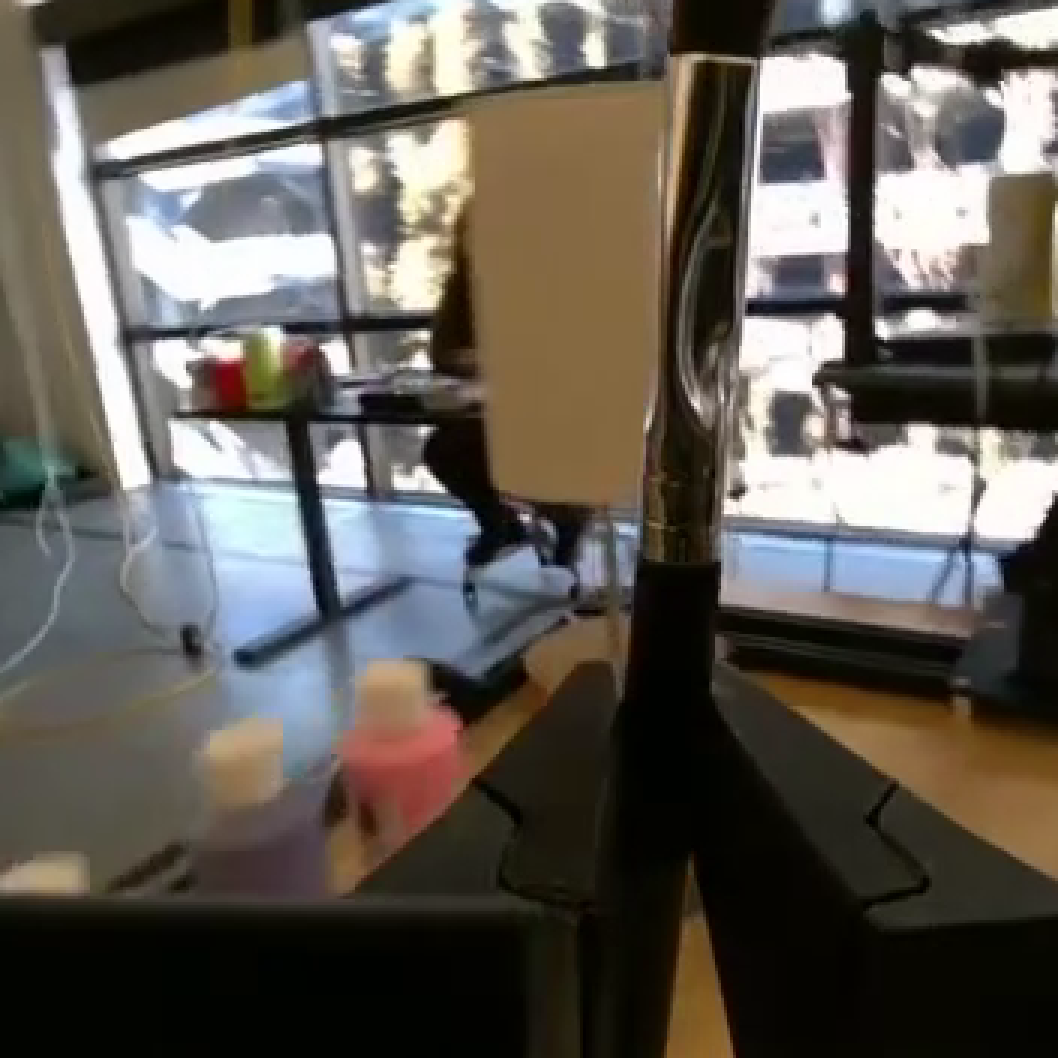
Measured end to end, the silver ferrule at pixel (710,79) is approximately 42mm.
The estimated depth of the silver ferrule at pixel (710,79) from the camera is 75mm.
